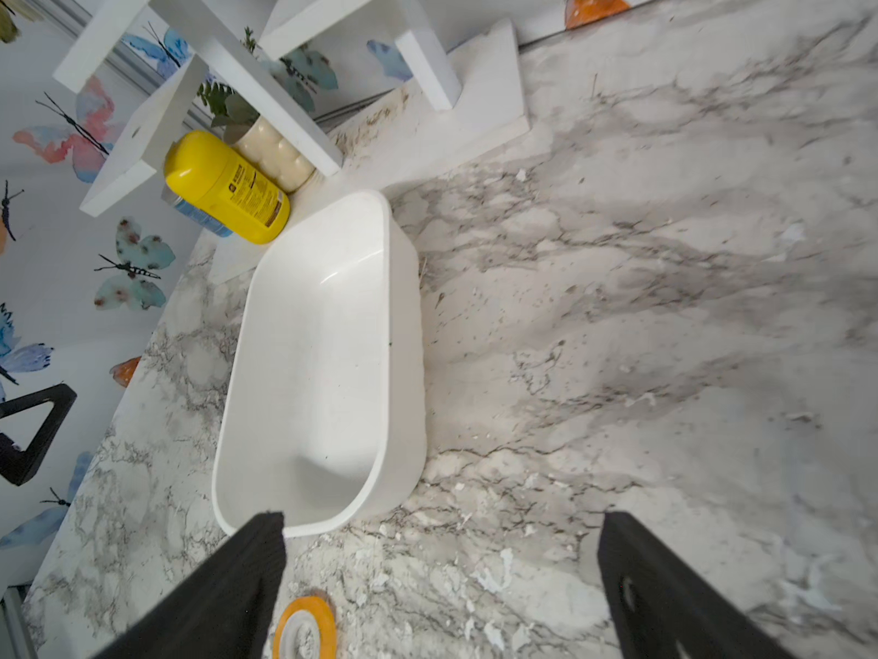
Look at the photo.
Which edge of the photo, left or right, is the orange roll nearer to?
left
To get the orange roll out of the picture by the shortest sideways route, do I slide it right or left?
left
